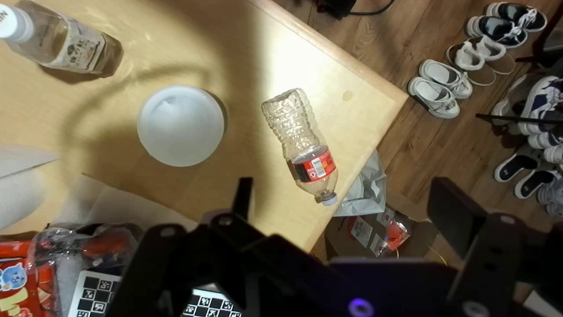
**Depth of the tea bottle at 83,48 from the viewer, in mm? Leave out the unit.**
374

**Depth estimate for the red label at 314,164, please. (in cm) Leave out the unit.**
52

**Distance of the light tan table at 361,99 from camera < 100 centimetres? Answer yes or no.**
Yes.

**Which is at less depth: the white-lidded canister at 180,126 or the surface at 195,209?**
white-lidded canister at 180,126

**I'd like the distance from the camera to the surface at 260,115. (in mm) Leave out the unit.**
549

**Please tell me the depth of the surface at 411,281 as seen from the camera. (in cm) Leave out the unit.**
9

